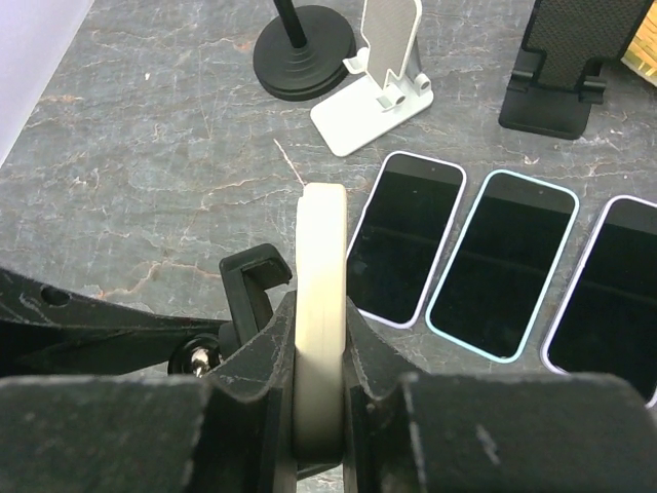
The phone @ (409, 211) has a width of 74 millimetres.
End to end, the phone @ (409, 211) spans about 149 millimetres.
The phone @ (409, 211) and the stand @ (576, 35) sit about 172 millimetres from each other.
